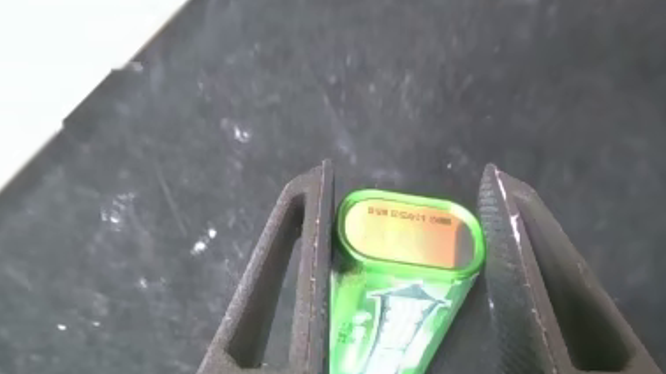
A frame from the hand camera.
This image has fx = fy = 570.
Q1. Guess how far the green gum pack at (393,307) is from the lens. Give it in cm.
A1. 11.5 centimetres.

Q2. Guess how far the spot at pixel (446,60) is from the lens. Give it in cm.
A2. 15.7 centimetres.

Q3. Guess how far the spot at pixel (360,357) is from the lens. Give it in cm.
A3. 12.8 centimetres.

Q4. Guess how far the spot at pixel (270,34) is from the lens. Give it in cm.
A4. 16.4 centimetres.

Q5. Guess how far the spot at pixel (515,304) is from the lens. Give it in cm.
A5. 9.4 centimetres.

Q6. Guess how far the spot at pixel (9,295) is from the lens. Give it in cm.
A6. 19.3 centimetres.

